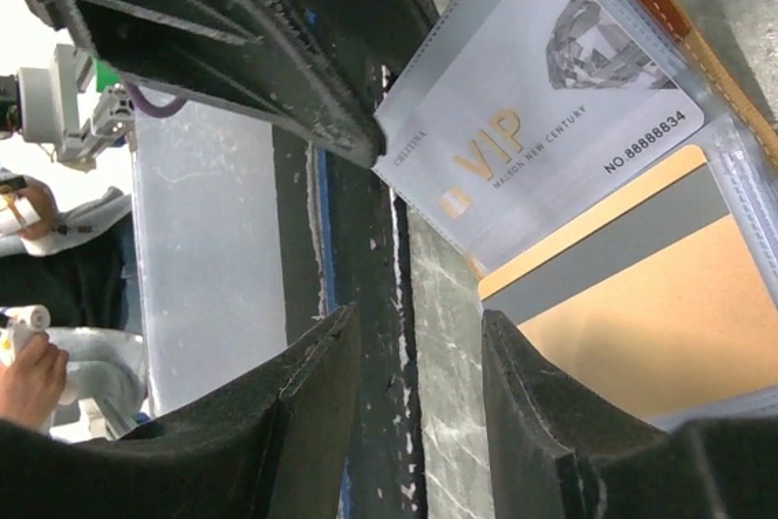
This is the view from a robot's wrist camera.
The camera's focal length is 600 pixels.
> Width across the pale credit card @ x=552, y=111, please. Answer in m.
0.054 m.
